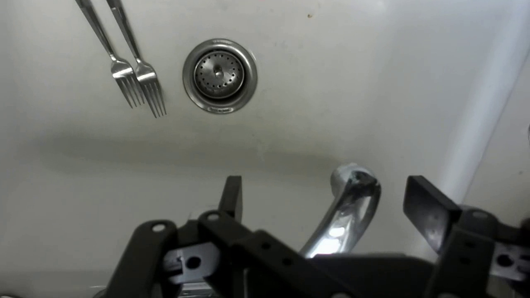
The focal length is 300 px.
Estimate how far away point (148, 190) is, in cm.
45.9
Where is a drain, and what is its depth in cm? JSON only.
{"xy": [220, 73], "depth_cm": 48.8}
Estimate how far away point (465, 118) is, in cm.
55.8
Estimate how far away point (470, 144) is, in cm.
57.2
